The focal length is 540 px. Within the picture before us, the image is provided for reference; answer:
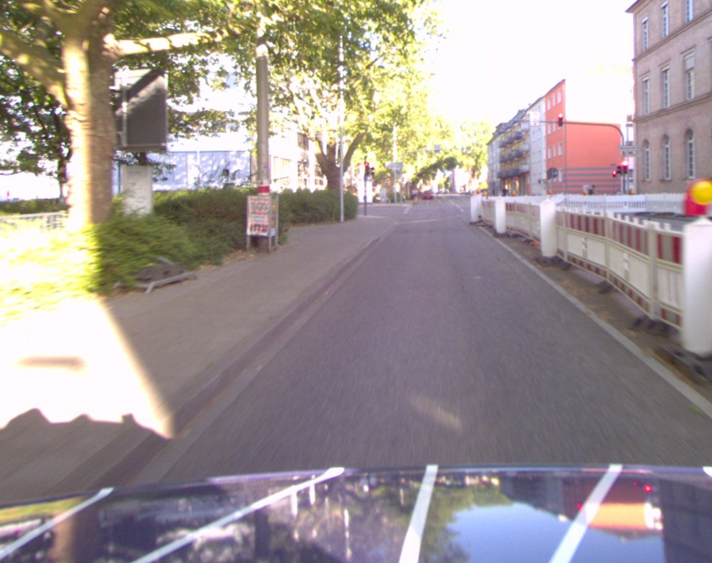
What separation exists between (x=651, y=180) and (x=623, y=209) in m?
6.49

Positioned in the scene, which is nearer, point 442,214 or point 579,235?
point 579,235

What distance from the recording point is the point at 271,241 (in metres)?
12.2

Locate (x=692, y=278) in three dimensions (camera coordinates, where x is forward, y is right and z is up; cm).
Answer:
(391, 261, 2)

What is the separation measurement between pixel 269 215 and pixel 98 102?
4.25 meters

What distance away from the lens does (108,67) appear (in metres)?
8.91

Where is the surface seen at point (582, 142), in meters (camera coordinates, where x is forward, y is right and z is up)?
(49.47, 22.43, 13.64)

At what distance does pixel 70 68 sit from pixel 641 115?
114 feet

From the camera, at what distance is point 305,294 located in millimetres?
8351

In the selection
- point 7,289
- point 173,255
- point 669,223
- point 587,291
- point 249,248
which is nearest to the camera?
point 7,289

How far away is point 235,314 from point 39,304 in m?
2.04

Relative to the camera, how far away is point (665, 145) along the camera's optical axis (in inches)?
1163

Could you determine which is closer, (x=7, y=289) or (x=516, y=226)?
(x=7, y=289)

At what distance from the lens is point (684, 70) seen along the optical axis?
26105mm

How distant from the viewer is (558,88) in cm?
5200

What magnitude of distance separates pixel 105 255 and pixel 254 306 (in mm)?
2057

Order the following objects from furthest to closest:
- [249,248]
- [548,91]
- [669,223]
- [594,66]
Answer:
[548,91], [594,66], [669,223], [249,248]

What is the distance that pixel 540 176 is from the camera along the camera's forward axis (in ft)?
210

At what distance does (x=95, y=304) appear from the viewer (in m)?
7.58

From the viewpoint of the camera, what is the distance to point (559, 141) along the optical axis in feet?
173

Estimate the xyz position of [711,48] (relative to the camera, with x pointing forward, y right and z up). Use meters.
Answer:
(23.11, 17.53, 11.34)

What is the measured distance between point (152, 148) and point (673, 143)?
28634 mm

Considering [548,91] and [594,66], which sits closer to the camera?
[594,66]
